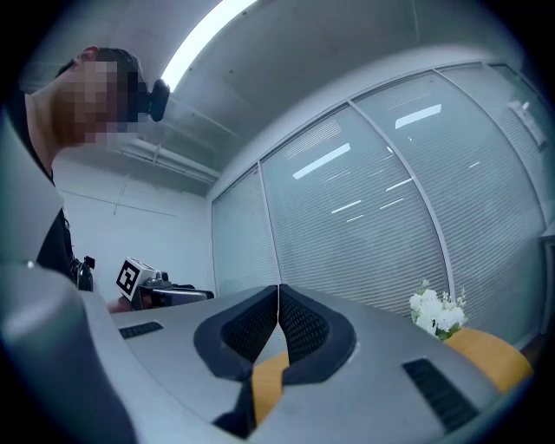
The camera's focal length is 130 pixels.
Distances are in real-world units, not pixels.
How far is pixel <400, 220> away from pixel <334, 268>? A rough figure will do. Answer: approximately 0.49 m
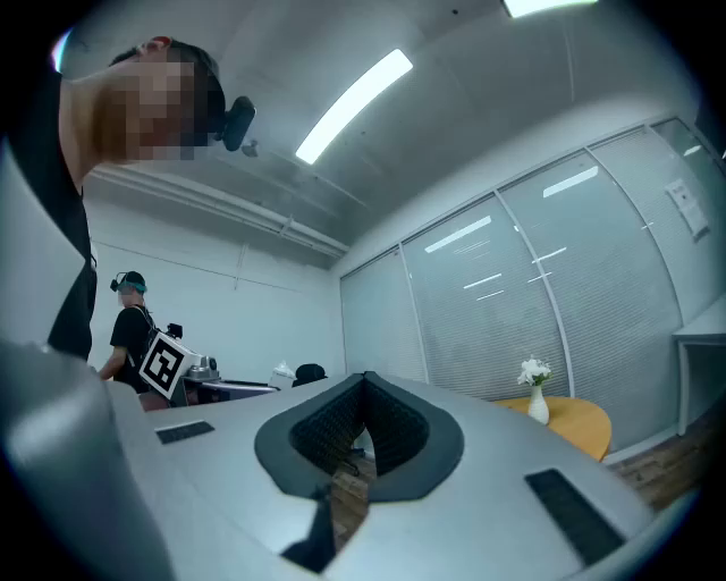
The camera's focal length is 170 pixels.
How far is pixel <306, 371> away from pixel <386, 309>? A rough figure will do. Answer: approximately 1.05 m
